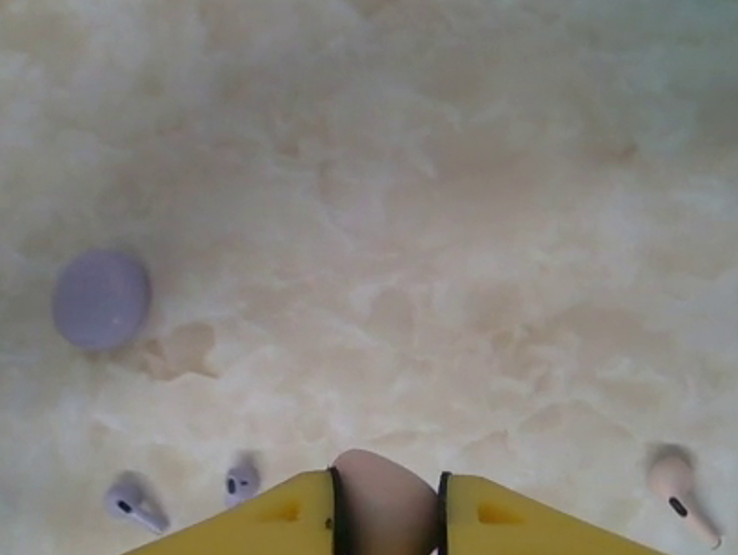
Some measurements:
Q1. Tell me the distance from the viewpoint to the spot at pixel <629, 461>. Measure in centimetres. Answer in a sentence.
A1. The spot at pixel <629, 461> has a depth from the camera of 26.8 centimetres.

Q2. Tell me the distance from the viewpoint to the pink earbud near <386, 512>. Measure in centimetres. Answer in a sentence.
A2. The pink earbud near <386, 512> has a depth from the camera of 8.7 centimetres.

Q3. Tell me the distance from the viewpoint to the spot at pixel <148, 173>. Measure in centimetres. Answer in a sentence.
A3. The spot at pixel <148, 173> has a depth from the camera of 37.4 centimetres.

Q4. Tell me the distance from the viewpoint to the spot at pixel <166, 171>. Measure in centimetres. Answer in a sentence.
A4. The spot at pixel <166, 171> has a depth from the camera of 37.0 centimetres.

